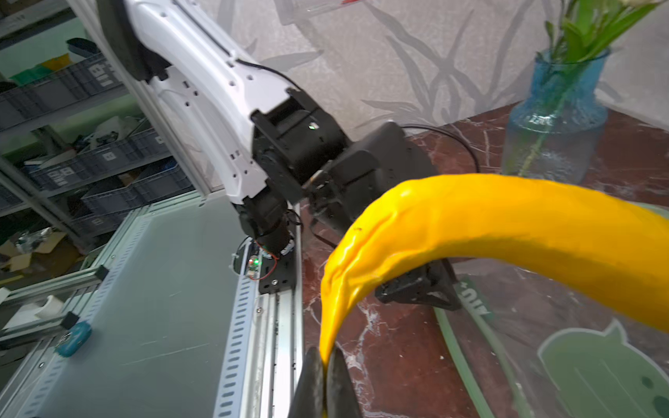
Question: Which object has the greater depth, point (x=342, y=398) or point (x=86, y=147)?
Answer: Point (x=86, y=147)

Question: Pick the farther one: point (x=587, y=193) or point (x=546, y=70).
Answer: Point (x=546, y=70)

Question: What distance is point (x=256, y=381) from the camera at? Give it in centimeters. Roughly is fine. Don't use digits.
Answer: Thirty-seven centimetres

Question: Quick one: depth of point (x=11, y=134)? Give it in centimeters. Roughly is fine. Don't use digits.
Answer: One hundred seventy-four centimetres

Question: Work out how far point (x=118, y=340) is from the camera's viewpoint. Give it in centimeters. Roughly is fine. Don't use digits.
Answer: Forty-eight centimetres

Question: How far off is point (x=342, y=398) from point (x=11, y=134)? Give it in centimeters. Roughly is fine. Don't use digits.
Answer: Two hundred eighty-seven centimetres

